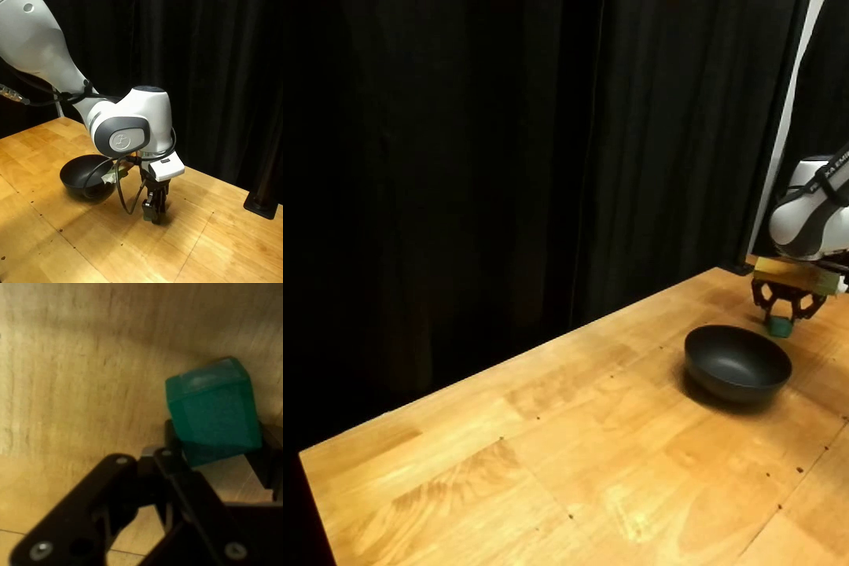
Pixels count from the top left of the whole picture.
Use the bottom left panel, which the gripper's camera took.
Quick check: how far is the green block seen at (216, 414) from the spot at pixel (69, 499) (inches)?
3.0 inches
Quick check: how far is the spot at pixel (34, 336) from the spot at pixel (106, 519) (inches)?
4.9 inches
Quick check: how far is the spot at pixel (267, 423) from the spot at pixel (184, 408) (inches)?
2.8 inches
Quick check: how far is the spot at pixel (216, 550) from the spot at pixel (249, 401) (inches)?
3.3 inches
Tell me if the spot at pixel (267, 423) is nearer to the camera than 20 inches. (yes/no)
yes
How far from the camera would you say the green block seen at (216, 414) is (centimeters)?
13.6 centimeters
